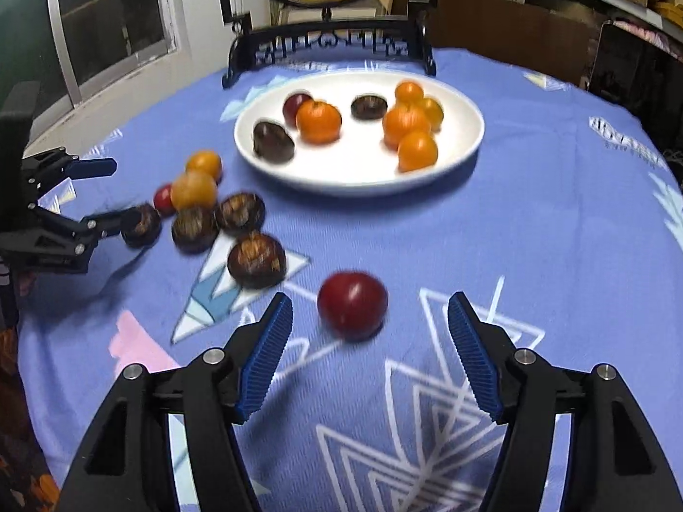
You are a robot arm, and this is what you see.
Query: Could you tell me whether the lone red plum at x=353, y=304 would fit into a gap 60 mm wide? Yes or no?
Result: Yes.
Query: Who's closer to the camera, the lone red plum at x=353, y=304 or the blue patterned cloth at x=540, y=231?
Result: That would be the lone red plum.
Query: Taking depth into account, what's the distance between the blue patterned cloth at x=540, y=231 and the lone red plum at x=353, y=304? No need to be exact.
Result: approx 17 cm
